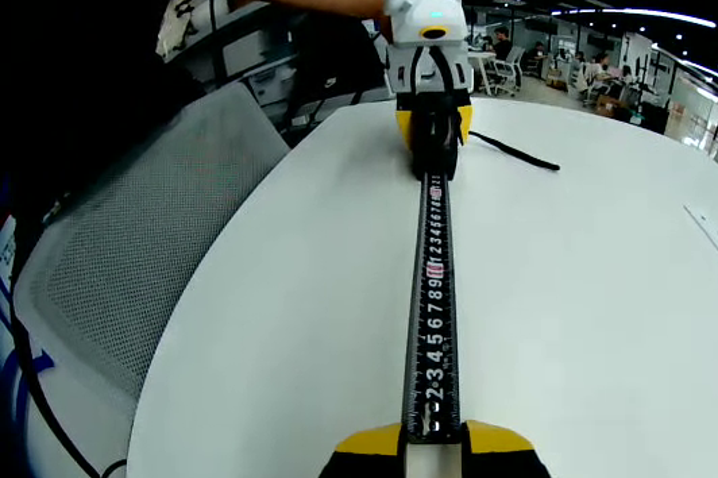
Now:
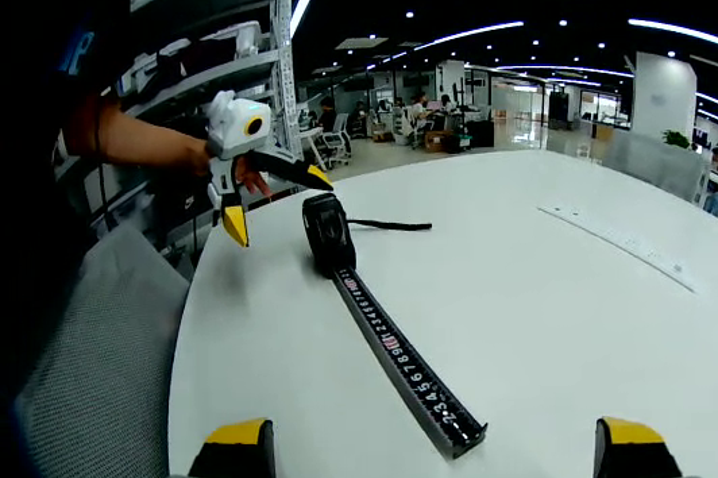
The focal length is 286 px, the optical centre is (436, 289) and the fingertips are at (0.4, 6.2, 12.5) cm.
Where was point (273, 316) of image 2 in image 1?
[346, 202]
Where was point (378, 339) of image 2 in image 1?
[423, 260]
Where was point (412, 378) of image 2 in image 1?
[428, 322]
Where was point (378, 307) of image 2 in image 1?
[448, 226]
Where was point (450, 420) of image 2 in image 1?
[434, 396]
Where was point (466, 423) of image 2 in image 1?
[448, 412]
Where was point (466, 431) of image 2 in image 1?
[440, 422]
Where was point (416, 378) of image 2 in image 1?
[433, 324]
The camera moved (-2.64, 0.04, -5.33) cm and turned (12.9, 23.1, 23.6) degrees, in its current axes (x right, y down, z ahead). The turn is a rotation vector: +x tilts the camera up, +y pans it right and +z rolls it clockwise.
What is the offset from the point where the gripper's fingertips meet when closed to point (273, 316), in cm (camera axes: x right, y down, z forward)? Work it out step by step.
Same point in image 1: (346, 202)
Lens distortion: too large to triangulate
Depth by eye ≈ 24.9 cm
Right of the camera ≈ -16.1 cm
Down from the camera ≈ 2.7 cm
From the fingertips = (right, down, depth) - fingertips = (-16.1, 2.7, 24.9) - (0.4, 6.2, 12.5) = (-16.5, -3.5, 12.4) cm
Would closing now pinch that exact spot? no
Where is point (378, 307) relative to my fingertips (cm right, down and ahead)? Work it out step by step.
Same point in image 1: (448, 226)
Lens distortion: small
Corrected for the turn = (448, 226) rotated by (-12.9, -23.1, -23.6) degrees = (317, 313)
Shift in x = 317 - 378 = -61 px
Pixels from centre = 317 - 436 = -119 px
Depth = (focal length * move right - pixels from centre * move ahead) / shift = (286 * (-2.64) - (-119) * (-5.33)) / (-61) = (-755.04 - 634.27) / (-61) = -1389.31 / (-61) = 22.8 cm
Right of the camera = (x - centre x) * depth / focal length = (378 - 436) * 22.8 / 286 = -4.6 cm
Down from the camera = (y - centre y) * depth / focal length = (307 - 289) * 22.8 / 286 = 1.4 cm
From the fingertips = (right, down, depth) - fingertips = (-4.6, 1.4, 22.8) - (0.4, 6.2, 12.5) = (-5.0, -4.8, 10.3) cm
Would closing now pinch that exact spot? no
